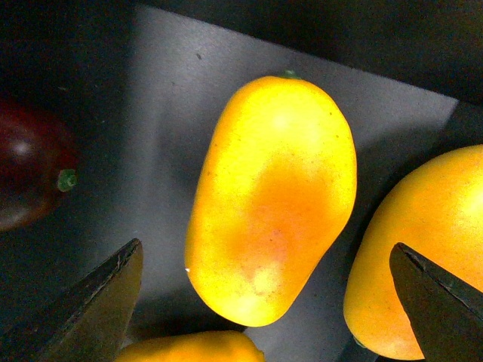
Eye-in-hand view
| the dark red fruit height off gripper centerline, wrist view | 1.8 centimeters up. |
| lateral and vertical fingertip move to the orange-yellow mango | 0.3 centimeters to the right, 1.2 centimeters up. |
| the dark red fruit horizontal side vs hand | Left. |
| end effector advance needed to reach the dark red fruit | 2.1 centimeters. |
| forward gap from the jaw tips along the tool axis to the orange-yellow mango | 1.5 centimeters. |
